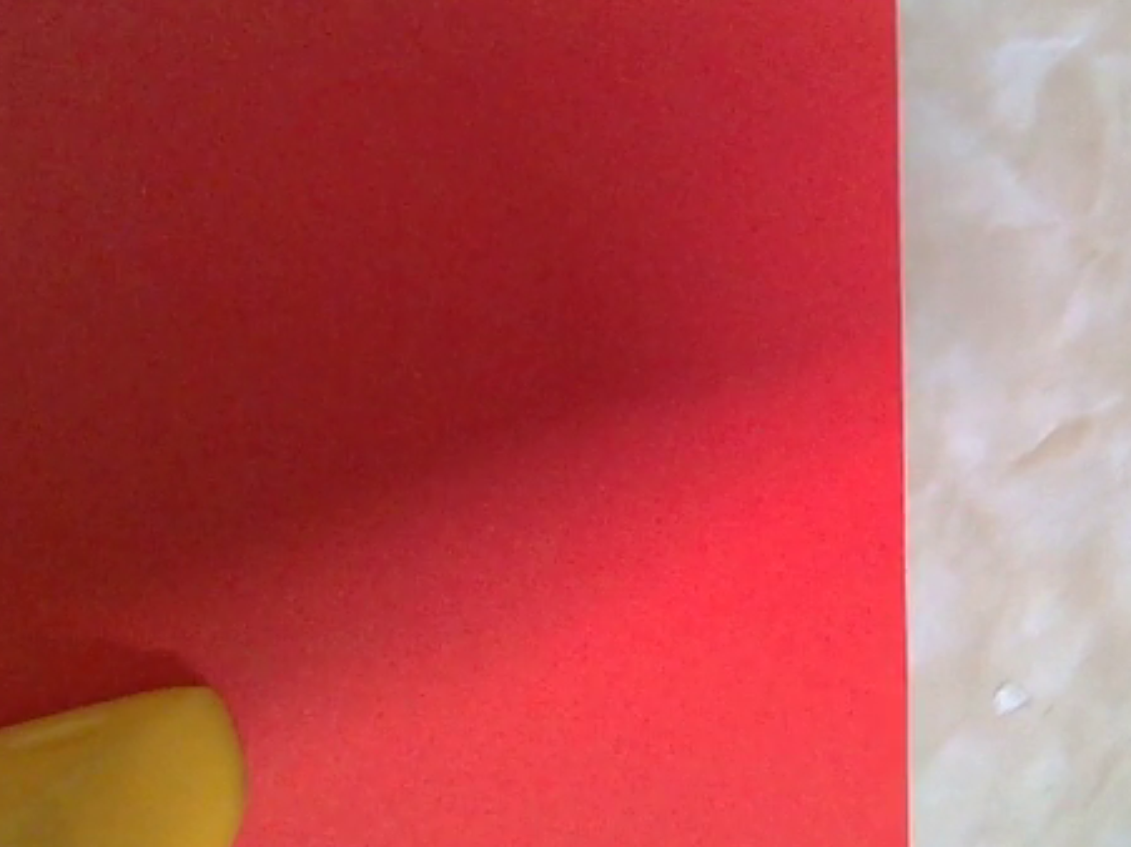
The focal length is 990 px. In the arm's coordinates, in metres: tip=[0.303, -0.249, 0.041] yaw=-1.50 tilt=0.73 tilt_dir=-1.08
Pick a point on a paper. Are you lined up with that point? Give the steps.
Paper: at (399, 374)
Where the gripper would land, going straight down: (564, 640)
Error right in the picture ~ -0.018 m
Error up in the picture ~ 0.033 m
Picture right, in the arm's axes = (cos(yaw), sin(yaw)) = (cos(-1.50), sin(-1.50)) = (0.071, -0.997)
Picture up, in the arm's axes = (-sin(yaw), cos(yaw)) = (0.997, 0.071)
Move = error right * picture right + error up * picture up = -0.018 * (0.071, -0.997) + 0.033 * (0.997, 0.071) = (0.032, 0.020) m
Goal = tip + move = (0.303, -0.249) + (0.032, 0.020) = (0.335, -0.229) m
Distance to move = sqrt(0.032**2 + 0.020**2) = 0.038 m
Lined up (within 0.02 m)? 0.038 >= 0.02, so no
